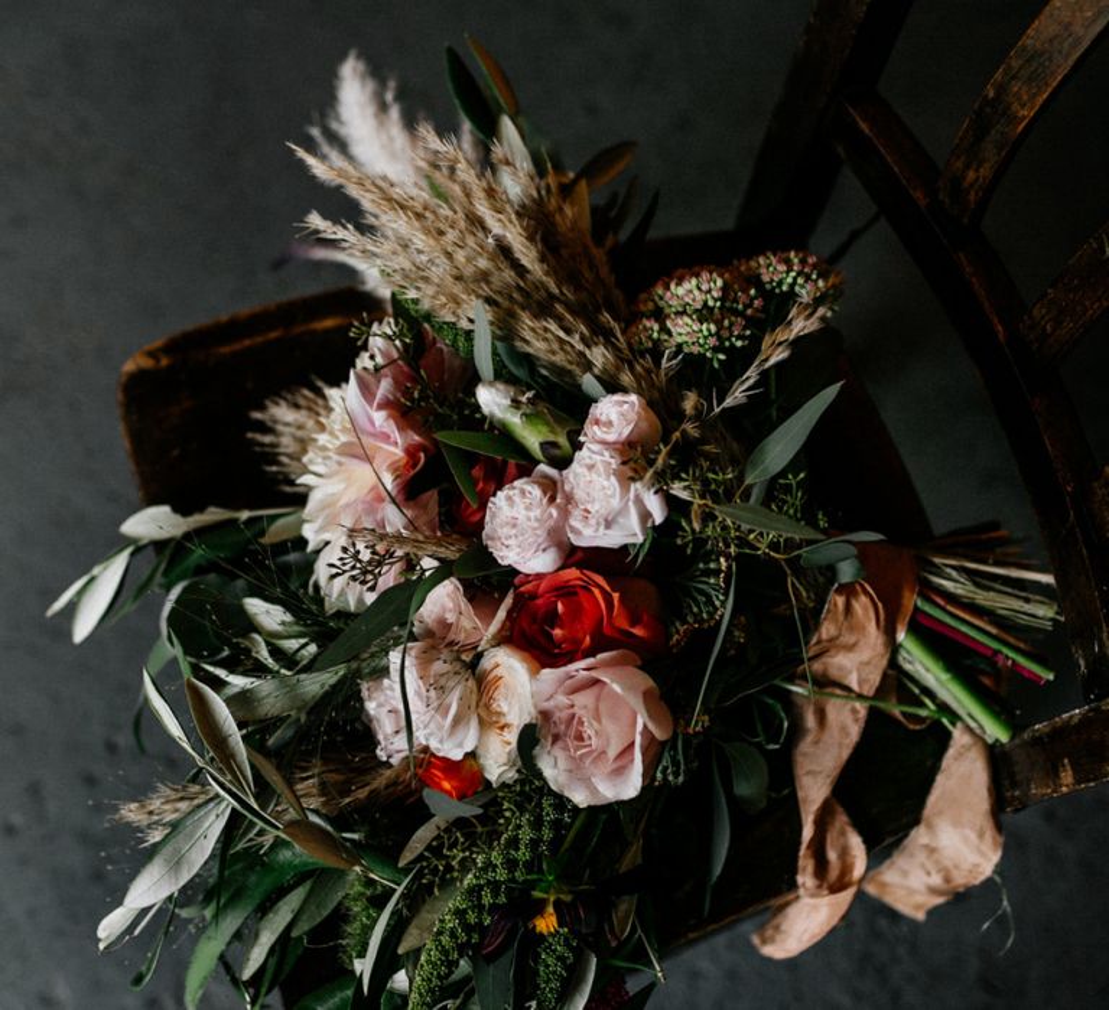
**Question:** Compare the depth of the red rose located at <585, 616> and the peach silk ribbon. Which is farther?
**Answer:** the peach silk ribbon

**Question:** Find the real distance, not the image one, between the red rose located at <585, 616> and the eucalyptus leaf located at <237, 915>.
**Answer:** ~0.25 metres

**Question:** Find the distance between the green leaf located at <718, 833> and the camera.
**Answer:** ~0.76 metres

**Question:** Would you say pixel <647, 445> is behind the eucalyptus leaf located at <237, 915>, depth-wise, from the camera's view?
**Answer:** no

